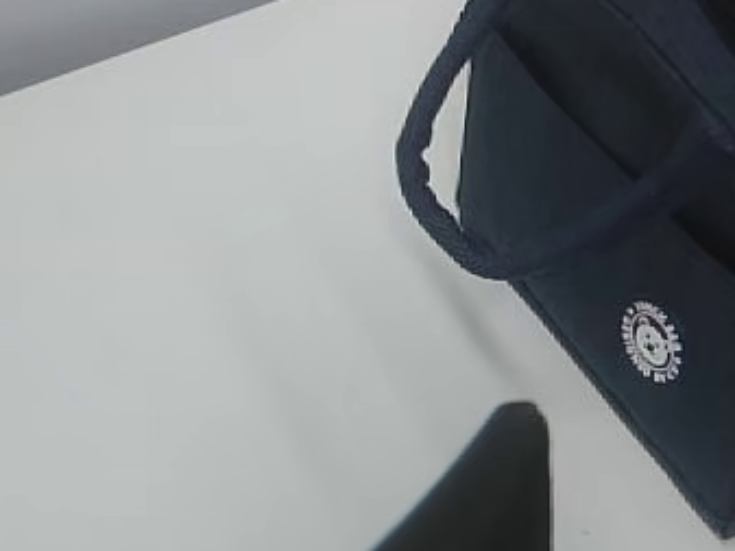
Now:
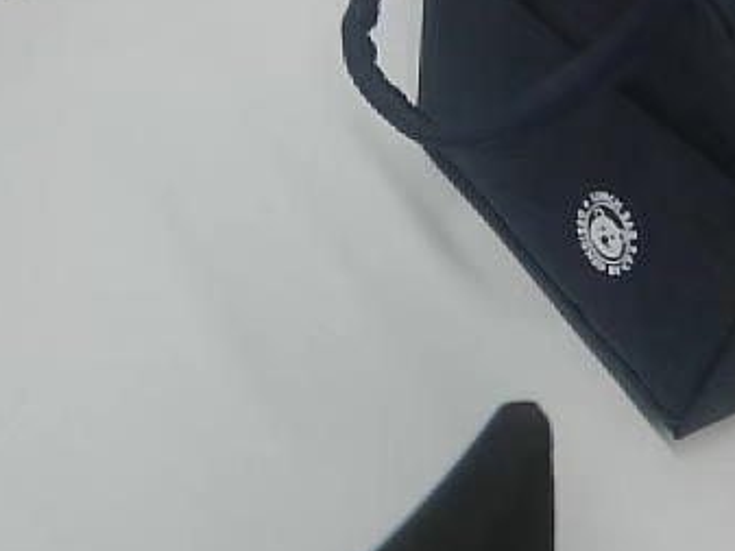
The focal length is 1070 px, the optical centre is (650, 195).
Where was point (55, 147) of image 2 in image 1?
[111, 232]
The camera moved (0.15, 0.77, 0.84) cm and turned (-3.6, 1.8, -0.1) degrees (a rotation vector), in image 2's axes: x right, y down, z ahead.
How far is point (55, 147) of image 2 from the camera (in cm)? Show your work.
Same point in image 1: (111, 232)
Lens distortion: small
With the camera's turn undone = (111, 232) rotated by (3.6, -1.8, 0.1) degrees = (68, 164)
Disparity in y = 164 − 147 = 17 px
Pixels from centre = 164 − 195 = -31 px
Depth = (focal length × move down − pixels from centre × move ahead) / disparity = (1070 × 0.77 − (-31) × 0.84) / 17 = (823.9 − (-26.04)) / 17 = 849.94 / 17 = 50.0 cm
